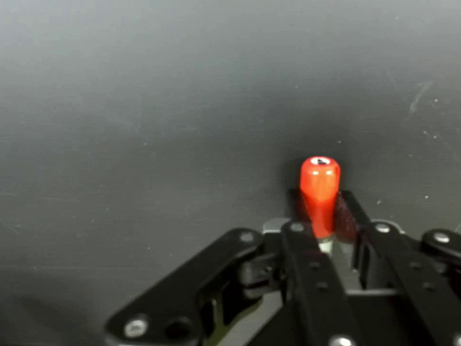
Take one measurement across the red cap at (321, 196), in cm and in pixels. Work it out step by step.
Real size ≈ 1.6 cm
Endpoints: (302, 195), (336, 198)
Size in pixels = sqrt((336 - 302)^2 + (198 - 195)^2) = 34 px
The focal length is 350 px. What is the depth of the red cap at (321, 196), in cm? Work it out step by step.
Distance from the camera = focal length * real size / size in pixels = 350 * 1.6 / 34 = 16.5 cm
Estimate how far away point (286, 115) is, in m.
0.17
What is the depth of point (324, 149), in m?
0.17
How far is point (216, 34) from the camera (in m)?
0.15
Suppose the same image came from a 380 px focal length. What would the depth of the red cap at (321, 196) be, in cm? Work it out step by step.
Distance from the camera = focal length * real size / size in pixels = 380 * 1.6 / 34 = 17.9 cm
